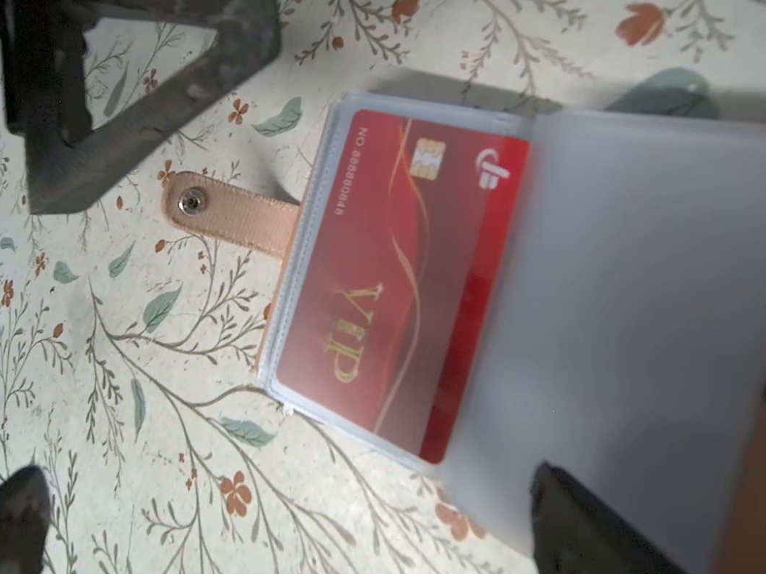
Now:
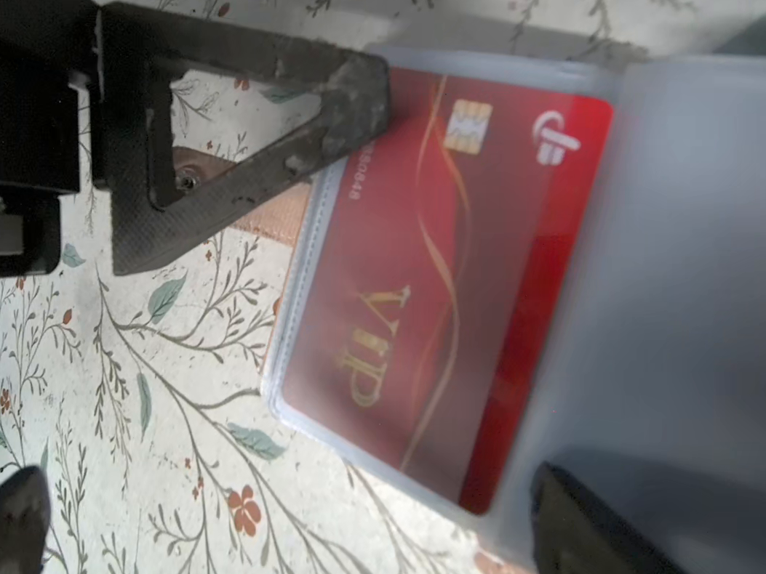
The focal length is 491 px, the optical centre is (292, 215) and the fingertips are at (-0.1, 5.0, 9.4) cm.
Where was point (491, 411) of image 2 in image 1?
[444, 380]
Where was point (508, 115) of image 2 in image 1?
[457, 151]
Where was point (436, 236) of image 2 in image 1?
[403, 245]
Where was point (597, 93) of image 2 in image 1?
[521, 136]
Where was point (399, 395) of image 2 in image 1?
[373, 371]
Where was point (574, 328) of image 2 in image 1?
[506, 319]
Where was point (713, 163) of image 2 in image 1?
[599, 189]
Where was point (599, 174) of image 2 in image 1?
[520, 196]
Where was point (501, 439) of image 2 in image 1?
[453, 401]
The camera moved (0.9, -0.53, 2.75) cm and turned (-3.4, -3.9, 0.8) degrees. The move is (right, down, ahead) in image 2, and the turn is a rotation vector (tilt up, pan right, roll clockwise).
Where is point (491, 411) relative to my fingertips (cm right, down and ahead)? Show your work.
Same point in image 1: (444, 380)
Lens distortion: small
Corrected for the turn = (444, 380) rotated by (3.4, 3.9, -0.8) degrees = (480, 349)
Shift in y = 349 - 411 = -62 px
Pixels from centre = 349 - 215 = 134 px
Depth = (focal length * move down - pixels from centre * move ahead) / shift = (491 * (-0.53) - 134 * 2.75) / (-62) = (-260.23 - 368.5) / (-62) = -628.73 / (-62) = 10.1 cm
Right of the camera ~ 4.1 cm
Down from the camera ~ 3.8 cm
Offset = (right, down, depth) - fingertips = (4.1, 3.8, 10.1) - (-0.1, 5.0, 9.4) = (4.2, -1.2, 0.7) cm
Between the fingers? maybe
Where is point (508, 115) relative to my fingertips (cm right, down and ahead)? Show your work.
Same point in image 1: (457, 151)
Lens distortion: small
Corrected for the turn = (457, 151) rotated by (3.4, 3.9, -0.8) degrees = (496, 116)
Shift in x = 496 - 508 = -12 px
Pixels from centre = 496 - 292 = 204 px
Depth = (focal length * move right - pixels from centre * move ahead) / shift = (491 * 0.9 - 204 * 2.75) / (-12) = (441.9 - 561) / (-12) = -119.1 / (-12) = 9.9 cm
Right of the camera = (x - centre x) * depth / focal length = (508 - 292) * 9.9 / 491 = 4.4 cm
Down from the camera = (y - centre y) * depth / focal length = (115 - 215) * 9.9 / 491 = -2.0 cm
Offset = (right, down, depth) - fingertips = (4.4, -2.0, 9.9) - (-0.1, 5.0, 9.4) = (4.5, -7.0, 0.5) cm
Between the fingers? no
